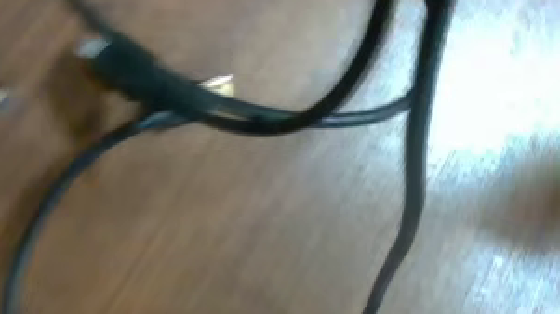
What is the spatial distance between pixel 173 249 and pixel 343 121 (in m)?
0.10

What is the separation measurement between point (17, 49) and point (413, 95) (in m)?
0.19

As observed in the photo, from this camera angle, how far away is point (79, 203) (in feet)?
0.83

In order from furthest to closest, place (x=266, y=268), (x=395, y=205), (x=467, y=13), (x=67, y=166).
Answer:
(x=467, y=13) → (x=395, y=205) → (x=266, y=268) → (x=67, y=166)

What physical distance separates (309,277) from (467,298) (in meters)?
0.09

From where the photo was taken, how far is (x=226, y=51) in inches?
11.22

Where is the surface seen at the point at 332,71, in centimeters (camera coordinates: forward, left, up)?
(30.2, -2.6, 4.2)

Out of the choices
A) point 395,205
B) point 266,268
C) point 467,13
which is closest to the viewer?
point 266,268

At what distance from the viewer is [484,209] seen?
32.2 cm

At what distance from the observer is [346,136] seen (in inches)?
11.80

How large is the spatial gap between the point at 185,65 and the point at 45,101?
0.06 m

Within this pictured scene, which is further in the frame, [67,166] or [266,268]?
[266,268]

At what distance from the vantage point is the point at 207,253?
0.880 feet

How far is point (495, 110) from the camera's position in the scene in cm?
33.4

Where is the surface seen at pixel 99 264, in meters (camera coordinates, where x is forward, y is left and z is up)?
(0.253, 0.073, -0.045)

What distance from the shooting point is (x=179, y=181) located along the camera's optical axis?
26.9 centimetres

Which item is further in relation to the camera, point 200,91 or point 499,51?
point 499,51

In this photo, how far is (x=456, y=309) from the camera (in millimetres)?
307

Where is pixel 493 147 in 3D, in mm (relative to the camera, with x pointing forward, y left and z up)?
(330, -120, 5)

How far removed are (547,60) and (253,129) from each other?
0.19 m

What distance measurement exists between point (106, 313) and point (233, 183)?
7.7 centimetres

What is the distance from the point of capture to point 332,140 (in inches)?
11.67

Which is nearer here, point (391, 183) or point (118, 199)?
point (118, 199)
